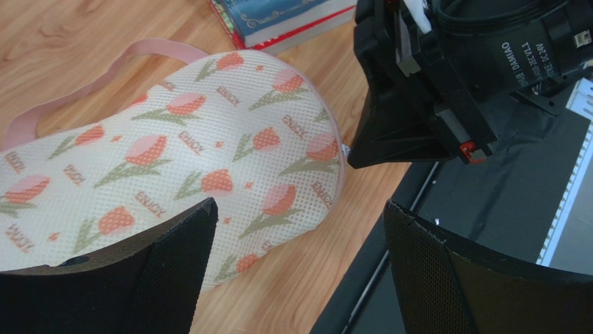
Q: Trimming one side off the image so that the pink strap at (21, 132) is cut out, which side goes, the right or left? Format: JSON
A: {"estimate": "left"}
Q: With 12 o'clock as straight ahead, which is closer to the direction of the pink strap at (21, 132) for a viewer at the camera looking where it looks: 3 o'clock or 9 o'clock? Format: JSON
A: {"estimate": "9 o'clock"}
